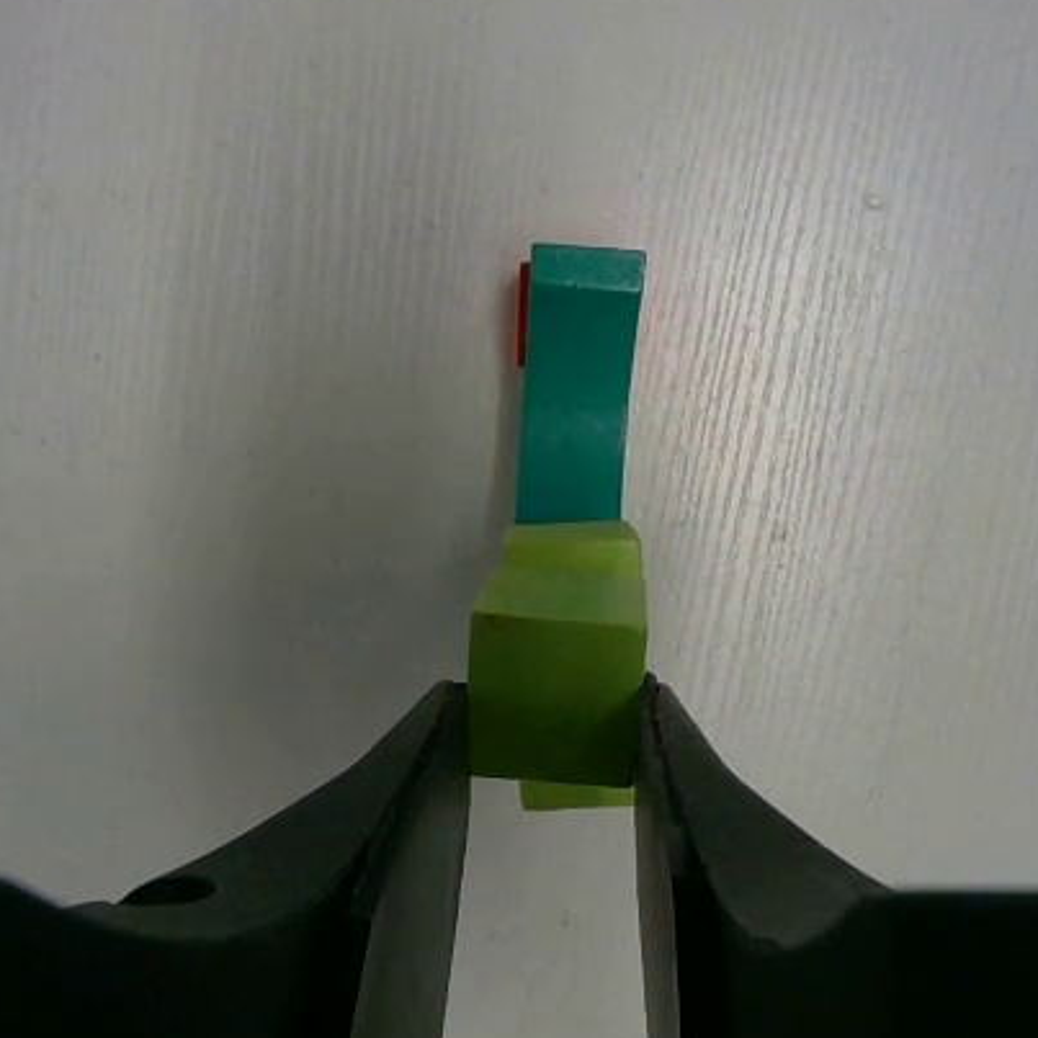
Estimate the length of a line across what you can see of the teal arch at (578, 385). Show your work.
Real size ~ 2.3 cm
Opposite edges: (527, 382), (630, 389)
Size in the image = sqrt((630 - 527)**2 + (389 - 382)**2) = 103 px
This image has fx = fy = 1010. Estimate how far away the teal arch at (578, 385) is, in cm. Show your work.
Depth = focal length * real size / size in the image = 1010 * 2.3 / 103 = 22.6 cm
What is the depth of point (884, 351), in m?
0.268
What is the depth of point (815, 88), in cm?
25.4
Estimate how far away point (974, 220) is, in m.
0.262
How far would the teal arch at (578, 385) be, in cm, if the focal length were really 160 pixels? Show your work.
Depth = focal length * real size / size in the image = 160 * 2.3 / 103 = 3.6 cm
